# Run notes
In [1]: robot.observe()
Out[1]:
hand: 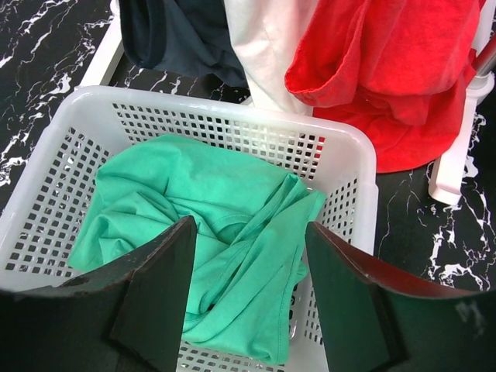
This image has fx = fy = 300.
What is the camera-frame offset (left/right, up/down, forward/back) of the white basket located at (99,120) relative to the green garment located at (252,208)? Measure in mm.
185 mm left, 103 mm up, 45 mm forward
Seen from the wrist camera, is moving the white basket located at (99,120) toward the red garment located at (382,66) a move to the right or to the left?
right
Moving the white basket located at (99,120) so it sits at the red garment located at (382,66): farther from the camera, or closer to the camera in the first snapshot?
closer
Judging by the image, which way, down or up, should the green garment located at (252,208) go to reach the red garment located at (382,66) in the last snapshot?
up
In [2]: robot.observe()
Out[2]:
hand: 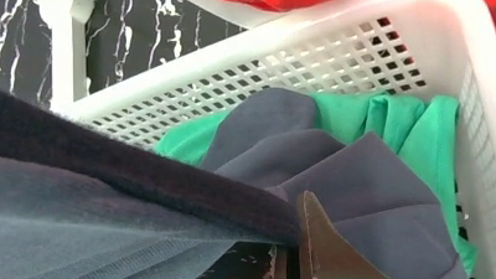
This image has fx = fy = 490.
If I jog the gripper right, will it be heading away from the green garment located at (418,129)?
no
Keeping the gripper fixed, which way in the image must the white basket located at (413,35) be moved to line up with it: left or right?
left
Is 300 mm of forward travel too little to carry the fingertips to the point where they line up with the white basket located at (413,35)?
no
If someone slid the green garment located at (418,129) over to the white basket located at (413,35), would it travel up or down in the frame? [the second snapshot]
up
